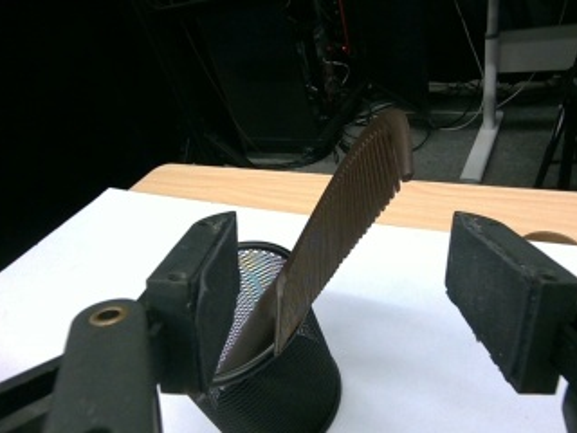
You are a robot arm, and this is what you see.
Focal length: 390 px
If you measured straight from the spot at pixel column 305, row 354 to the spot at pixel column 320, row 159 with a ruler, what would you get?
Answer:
155.4 centimetres
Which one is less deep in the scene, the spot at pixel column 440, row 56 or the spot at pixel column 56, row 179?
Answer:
the spot at pixel column 56, row 179
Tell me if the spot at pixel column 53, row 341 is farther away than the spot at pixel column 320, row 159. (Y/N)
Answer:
N
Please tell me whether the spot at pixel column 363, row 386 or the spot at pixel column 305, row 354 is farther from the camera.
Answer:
the spot at pixel column 363, row 386
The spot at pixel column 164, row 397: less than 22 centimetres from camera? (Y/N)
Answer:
N
